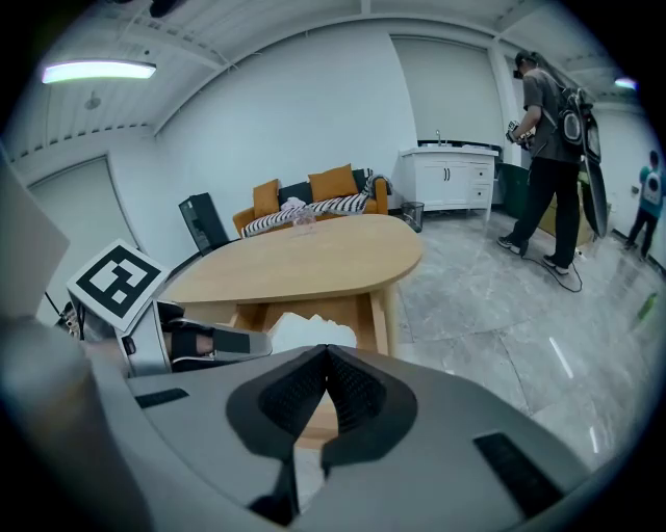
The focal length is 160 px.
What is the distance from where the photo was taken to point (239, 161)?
1790 mm

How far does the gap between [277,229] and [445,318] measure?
1.61 metres

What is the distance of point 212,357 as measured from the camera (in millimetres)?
102

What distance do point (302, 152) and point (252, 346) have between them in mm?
2198

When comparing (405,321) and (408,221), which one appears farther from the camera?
(408,221)

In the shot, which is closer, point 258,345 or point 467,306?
point 258,345

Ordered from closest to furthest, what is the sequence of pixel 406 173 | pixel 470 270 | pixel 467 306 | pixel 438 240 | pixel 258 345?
pixel 258 345 → pixel 467 306 → pixel 470 270 → pixel 438 240 → pixel 406 173

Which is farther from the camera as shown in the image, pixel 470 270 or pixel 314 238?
pixel 470 270

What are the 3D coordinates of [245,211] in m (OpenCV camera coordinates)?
(-1.032, -0.710, 1.738)

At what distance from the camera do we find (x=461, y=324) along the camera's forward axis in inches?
22.07

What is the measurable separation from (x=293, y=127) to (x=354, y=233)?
1.98m

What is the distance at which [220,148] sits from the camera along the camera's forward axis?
1675 mm

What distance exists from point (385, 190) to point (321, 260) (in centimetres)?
120.6

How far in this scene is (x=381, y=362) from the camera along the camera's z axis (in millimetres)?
84

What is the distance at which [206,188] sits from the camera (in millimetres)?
2026

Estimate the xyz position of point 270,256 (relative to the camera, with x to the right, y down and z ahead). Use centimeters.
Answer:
(-19.3, -4.2, 49.5)

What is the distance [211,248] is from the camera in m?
2.20

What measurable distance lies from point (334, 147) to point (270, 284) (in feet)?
6.48

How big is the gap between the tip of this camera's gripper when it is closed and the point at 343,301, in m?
0.28

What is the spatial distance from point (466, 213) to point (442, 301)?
70.61 inches

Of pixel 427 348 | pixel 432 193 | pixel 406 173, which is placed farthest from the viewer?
pixel 406 173

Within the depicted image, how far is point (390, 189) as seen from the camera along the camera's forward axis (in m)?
1.29

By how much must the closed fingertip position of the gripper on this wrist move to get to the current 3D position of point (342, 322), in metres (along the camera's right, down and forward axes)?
(0.038, 0.068, 0.237)

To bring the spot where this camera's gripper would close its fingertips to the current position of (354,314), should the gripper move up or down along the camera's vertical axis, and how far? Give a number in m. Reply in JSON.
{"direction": "down", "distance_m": 0.052}

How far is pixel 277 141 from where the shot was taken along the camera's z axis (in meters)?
1.63

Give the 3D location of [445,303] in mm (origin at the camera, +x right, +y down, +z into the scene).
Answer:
(588, 176, 676)

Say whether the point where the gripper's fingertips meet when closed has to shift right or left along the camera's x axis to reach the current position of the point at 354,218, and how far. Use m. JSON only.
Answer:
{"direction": "right", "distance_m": 0.111}
